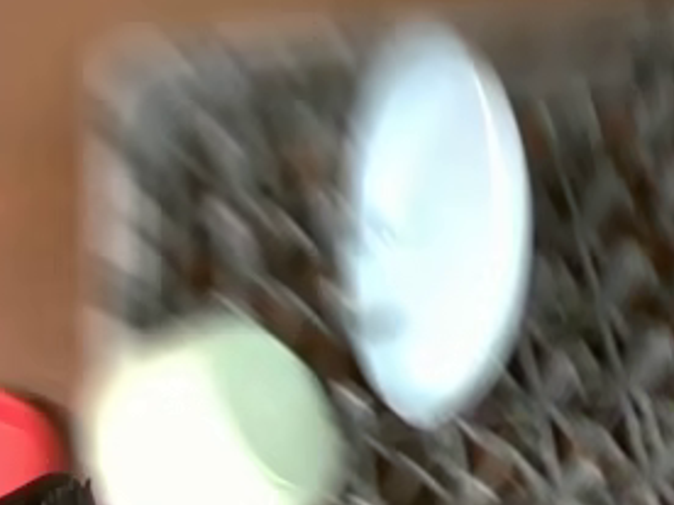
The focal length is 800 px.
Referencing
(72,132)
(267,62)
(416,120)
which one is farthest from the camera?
(72,132)

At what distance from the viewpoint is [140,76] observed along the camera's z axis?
0.467 meters

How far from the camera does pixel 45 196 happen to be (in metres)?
0.551

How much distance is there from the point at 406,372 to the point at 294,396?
0.058 meters

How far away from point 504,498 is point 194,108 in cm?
29.1

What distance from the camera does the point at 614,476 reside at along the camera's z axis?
42.9 cm

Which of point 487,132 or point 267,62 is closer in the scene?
point 487,132

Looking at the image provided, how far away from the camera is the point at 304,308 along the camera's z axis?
1.576ft

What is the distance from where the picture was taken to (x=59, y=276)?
1.720 ft

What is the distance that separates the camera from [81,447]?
1.567 ft

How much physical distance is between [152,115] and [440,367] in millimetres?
230

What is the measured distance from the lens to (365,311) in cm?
45.2

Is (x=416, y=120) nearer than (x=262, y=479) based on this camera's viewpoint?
No

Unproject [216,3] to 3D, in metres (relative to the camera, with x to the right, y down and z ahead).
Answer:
(-0.066, -0.140, 0.456)

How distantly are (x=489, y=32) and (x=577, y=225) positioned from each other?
0.134 metres

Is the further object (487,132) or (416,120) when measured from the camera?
(416,120)

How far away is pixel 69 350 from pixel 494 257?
291 millimetres

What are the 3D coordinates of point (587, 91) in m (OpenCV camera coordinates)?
(0.168, -0.108, 0.510)

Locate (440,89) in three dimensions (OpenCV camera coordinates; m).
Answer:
(0.052, -0.081, 0.385)

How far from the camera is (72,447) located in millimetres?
478

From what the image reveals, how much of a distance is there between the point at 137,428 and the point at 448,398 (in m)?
0.133

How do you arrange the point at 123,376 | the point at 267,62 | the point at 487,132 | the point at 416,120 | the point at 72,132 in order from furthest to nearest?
the point at 72,132, the point at 267,62, the point at 416,120, the point at 123,376, the point at 487,132

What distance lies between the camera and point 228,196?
499 millimetres
